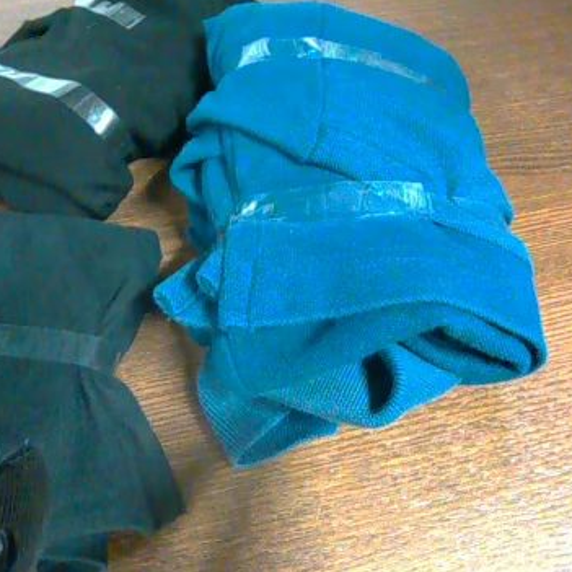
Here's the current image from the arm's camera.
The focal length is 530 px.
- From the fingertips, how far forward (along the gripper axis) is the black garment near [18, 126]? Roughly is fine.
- 16 cm
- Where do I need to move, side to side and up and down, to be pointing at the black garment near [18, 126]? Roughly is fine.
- 12 cm left / 4 cm up
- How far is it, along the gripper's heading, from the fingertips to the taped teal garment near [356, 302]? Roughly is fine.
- 7 cm
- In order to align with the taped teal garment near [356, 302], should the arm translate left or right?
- right
